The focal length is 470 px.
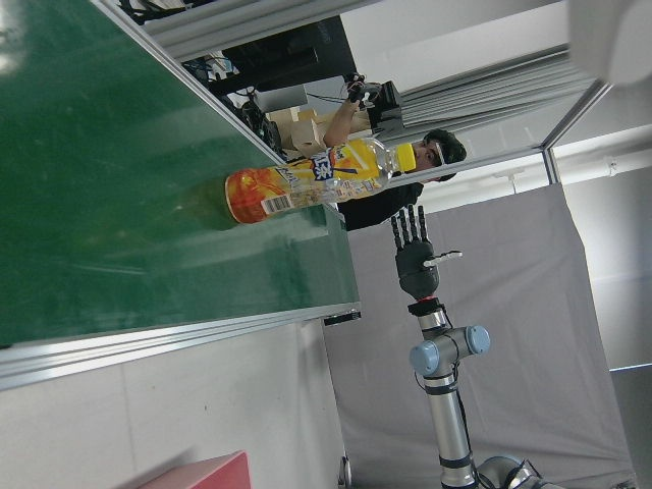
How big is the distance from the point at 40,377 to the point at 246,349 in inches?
31.12

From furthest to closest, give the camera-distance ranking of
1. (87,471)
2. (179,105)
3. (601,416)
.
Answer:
(601,416) > (87,471) > (179,105)

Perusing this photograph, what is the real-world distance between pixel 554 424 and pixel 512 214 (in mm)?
712

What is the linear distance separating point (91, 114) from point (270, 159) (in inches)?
17.78

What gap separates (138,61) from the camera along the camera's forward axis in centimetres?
40.1

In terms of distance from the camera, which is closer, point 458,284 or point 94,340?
point 94,340

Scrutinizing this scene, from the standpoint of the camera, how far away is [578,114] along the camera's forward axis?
129.1 cm

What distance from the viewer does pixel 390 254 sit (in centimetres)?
169.9

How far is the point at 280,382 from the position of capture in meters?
1.175

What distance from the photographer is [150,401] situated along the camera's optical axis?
0.651m

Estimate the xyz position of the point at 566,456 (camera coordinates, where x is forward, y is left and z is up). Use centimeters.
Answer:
(153.4, -78.4, -69.7)

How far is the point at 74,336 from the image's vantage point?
0.265 m

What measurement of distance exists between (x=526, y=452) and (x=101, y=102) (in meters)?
1.676

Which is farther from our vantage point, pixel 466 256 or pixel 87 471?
pixel 466 256

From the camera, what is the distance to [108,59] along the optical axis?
355 millimetres

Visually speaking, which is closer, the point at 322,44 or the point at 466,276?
the point at 322,44

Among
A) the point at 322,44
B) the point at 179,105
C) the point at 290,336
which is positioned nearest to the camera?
the point at 179,105

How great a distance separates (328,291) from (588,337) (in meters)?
1.039

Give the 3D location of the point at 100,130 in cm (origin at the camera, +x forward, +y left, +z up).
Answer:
(32.8, 15.9, 7.9)

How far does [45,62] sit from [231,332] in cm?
28.7

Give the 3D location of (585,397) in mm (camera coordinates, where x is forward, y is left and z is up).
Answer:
(1538, -845, -504)

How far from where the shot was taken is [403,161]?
564 mm

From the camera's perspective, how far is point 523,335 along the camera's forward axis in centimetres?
159.4
